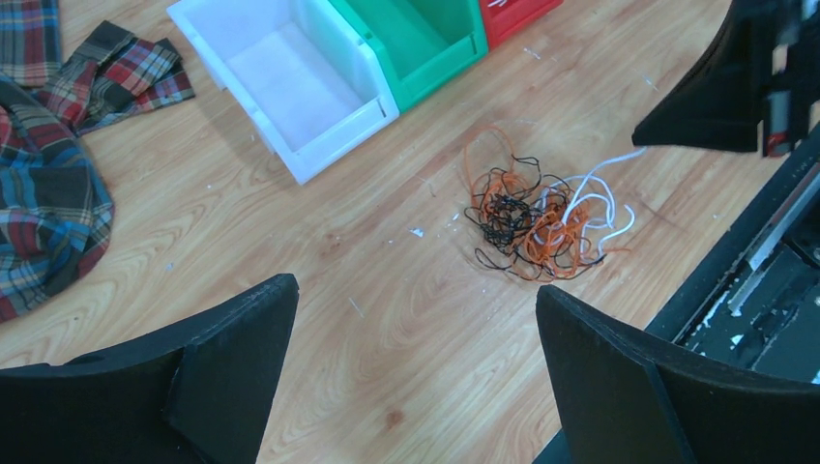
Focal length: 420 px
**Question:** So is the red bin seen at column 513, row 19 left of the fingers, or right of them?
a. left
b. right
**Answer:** b.

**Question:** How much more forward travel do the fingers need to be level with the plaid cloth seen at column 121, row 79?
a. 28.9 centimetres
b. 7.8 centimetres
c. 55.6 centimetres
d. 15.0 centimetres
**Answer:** a.

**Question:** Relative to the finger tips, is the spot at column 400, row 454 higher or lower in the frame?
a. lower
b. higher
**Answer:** a.

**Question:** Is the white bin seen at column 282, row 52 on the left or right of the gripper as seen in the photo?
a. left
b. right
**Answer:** a.

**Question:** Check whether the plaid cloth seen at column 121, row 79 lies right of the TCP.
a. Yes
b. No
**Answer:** b.

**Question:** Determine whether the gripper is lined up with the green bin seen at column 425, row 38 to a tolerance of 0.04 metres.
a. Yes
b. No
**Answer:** b.

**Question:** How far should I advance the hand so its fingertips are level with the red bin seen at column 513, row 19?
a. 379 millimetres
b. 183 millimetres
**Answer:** a.

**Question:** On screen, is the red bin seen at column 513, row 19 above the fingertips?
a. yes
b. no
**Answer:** a.

